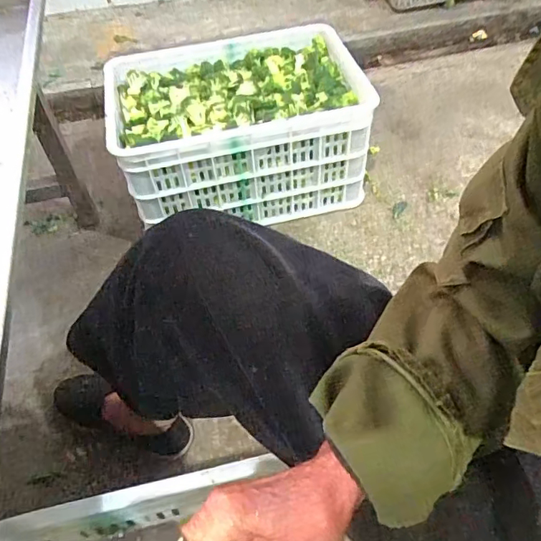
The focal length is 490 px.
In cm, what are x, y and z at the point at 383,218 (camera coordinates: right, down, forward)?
(25.8, -12.0, 110.6)

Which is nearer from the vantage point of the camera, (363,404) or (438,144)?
(363,404)

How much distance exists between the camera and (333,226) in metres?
1.098

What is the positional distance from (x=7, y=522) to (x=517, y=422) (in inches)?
19.54

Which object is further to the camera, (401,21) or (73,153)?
(401,21)

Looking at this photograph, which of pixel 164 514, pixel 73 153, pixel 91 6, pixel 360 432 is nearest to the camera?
pixel 360 432

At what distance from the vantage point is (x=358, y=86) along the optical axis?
1.007 m

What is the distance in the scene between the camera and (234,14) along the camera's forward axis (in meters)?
1.649

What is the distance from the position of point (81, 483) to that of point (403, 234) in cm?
77.3

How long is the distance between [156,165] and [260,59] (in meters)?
0.381

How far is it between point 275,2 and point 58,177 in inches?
45.73

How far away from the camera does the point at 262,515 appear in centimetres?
32.1

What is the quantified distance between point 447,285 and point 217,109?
73.3 centimetres

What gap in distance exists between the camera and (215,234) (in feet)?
1.436

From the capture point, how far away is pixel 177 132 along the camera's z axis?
937 millimetres

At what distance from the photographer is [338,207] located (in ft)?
3.647

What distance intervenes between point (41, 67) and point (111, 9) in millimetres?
321

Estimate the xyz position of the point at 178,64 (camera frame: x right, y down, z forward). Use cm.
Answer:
(-20.0, -45.1, 105.5)

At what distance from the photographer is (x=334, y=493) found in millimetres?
320

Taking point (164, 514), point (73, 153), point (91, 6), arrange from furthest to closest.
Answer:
point (91, 6), point (73, 153), point (164, 514)

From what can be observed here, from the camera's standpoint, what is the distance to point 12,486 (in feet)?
2.422

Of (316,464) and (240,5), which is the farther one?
(240,5)

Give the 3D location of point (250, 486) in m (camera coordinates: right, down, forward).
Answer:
(-0.013, 0.147, 0.339)
